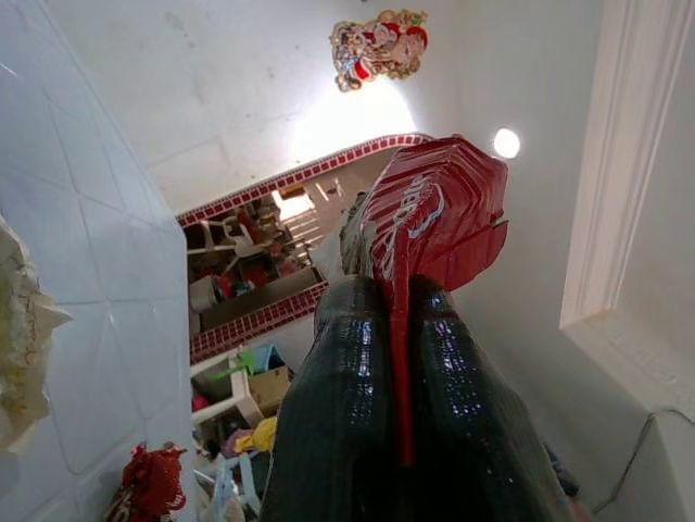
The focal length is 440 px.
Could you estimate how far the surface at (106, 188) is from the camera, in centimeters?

46.5

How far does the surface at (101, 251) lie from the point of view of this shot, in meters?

0.381

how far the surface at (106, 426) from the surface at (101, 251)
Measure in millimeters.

169

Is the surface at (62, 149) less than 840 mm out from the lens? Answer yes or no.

yes

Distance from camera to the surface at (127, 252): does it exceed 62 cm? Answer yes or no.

no

